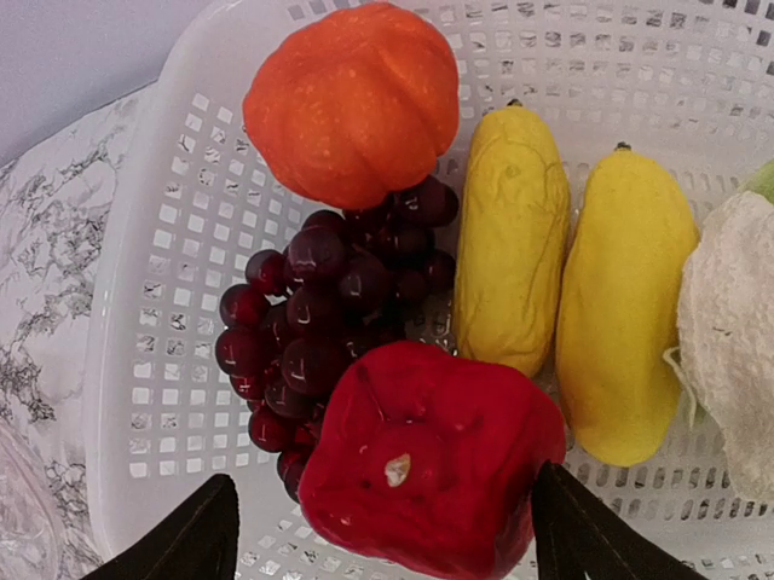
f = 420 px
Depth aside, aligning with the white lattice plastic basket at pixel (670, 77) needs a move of 13 centimeters to the right and 11 centimeters up.
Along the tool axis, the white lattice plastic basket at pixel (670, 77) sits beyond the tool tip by 10 centimeters.
